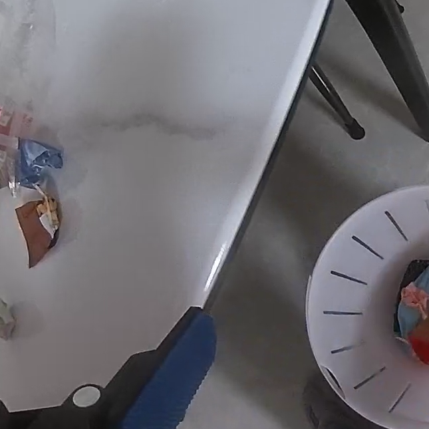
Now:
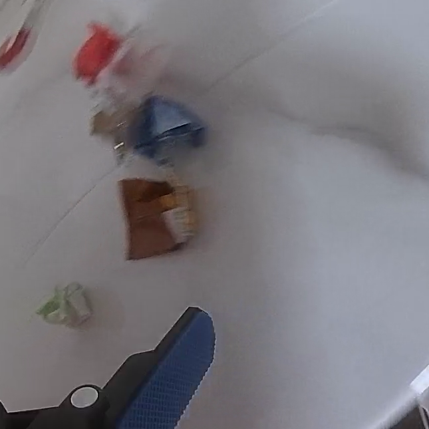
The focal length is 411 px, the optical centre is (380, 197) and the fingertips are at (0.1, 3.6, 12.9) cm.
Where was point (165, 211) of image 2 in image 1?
[40, 217]
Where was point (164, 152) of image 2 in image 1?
[39, 178]
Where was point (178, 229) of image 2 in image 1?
[49, 228]
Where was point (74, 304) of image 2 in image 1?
[1, 316]
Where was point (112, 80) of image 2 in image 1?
[1, 139]
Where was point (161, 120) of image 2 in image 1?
[30, 153]
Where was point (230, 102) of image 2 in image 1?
[75, 127]
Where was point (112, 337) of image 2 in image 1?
[38, 339]
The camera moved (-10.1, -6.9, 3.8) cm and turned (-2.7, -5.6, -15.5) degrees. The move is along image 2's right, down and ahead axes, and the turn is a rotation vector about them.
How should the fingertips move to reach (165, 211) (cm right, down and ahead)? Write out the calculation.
Match in image 1: (40, 217)
Lens distortion: too large to triangulate
Depth by eye ≈ 21.1 cm
Right of the camera ≈ -12.3 cm
Down from the camera ≈ 0.8 cm
Offset = (right, down, depth) − fingertips = (-12.3, 0.8, 21.1) − (0.1, 3.6, 12.9) = (-12.4, -2.8, 8.2) cm
Between the fingers? no
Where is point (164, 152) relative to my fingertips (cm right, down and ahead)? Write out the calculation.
Match in image 1: (39, 178)
Lens distortion: too large to triangulate
Depth by eye ≈ 23.1 cm
Right of the camera ≈ -13.6 cm
Down from the camera ≈ -2.8 cm
Offset = (right, down, depth) − fingertips = (-13.6, -2.8, 23.1) − (0.1, 3.6, 12.9) = (-13.7, -6.4, 10.2) cm
Between the fingers? no
